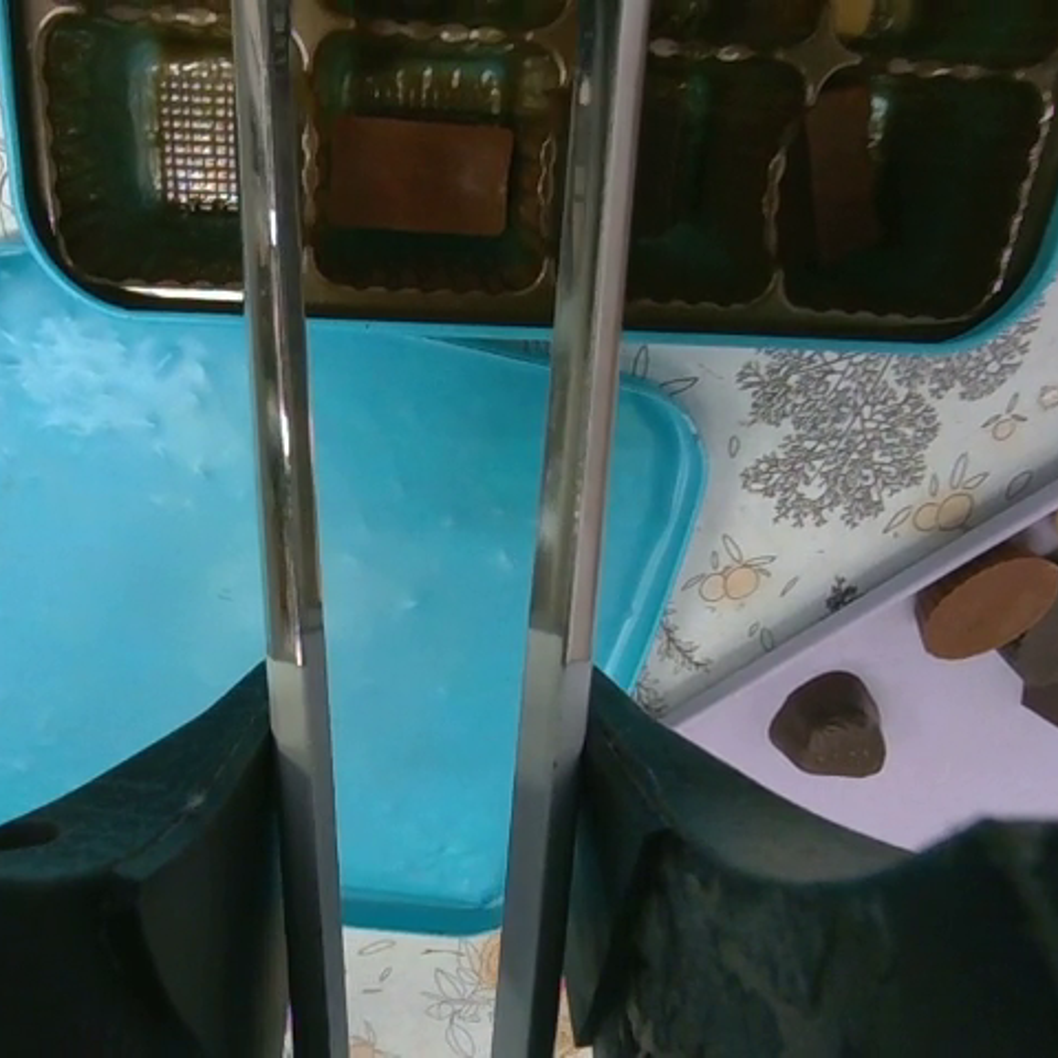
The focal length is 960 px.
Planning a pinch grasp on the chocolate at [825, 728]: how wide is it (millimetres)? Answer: Probably around 29 millimetres.
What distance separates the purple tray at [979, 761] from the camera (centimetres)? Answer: Around 29.2 centimetres.
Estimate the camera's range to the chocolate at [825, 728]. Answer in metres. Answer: That's 0.264 metres.
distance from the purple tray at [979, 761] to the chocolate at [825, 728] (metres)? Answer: It comes to 0.068 metres.
